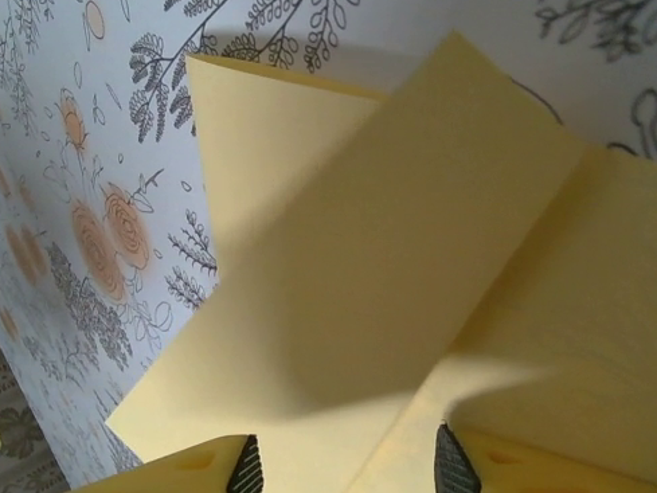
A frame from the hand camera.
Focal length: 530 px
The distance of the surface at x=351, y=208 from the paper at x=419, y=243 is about 1.3 centimetres.
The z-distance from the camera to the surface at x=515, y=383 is 7.8 centimetres.
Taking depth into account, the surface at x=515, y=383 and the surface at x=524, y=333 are 0.9 centimetres apart.
